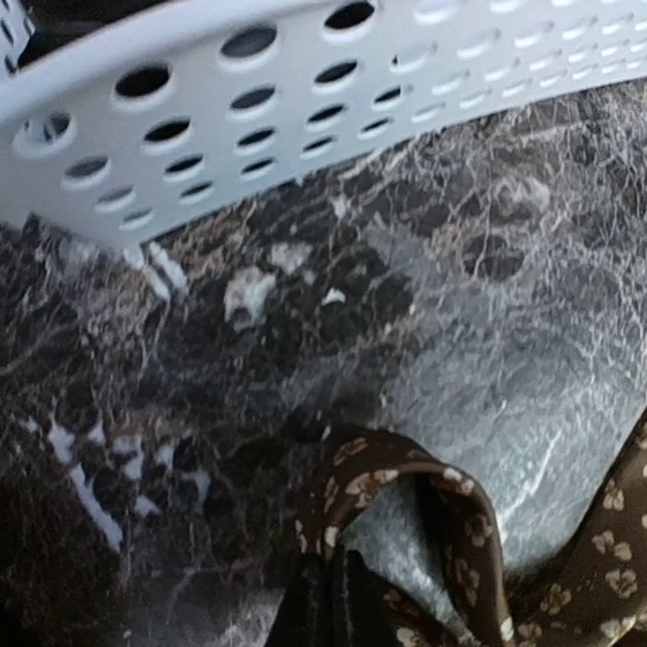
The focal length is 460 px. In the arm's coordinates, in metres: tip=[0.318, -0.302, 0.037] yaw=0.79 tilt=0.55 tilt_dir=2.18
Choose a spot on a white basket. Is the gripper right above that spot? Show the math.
White basket: pixel (270, 90)
Where the gripper would land: (321, 538)
Error right in the image ~ -0.013 m
Error up in the image ~ 0.088 m
Image right, in the arm's axes = (cos(yaw), sin(yaw)) = (cos(0.79), sin(0.79)) = (0.704, 0.710)
Image up, in the arm's axes = (-sin(yaw), cos(yaw)) = (-0.710, 0.704)
Move = error right * image right + error up * image up = -0.013 * (0.704, 0.710) + 0.088 * (-0.710, 0.704) = (-0.072, 0.053) m
Goal = tip + move = (0.318, -0.302) + (-0.072, 0.053) = (0.246, -0.249) m
Distance to move = sqrt((-0.072)**2 + 0.053**2) = 0.089 m
Lined up (within 0.02 m)? 0.089 >= 0.02, so no
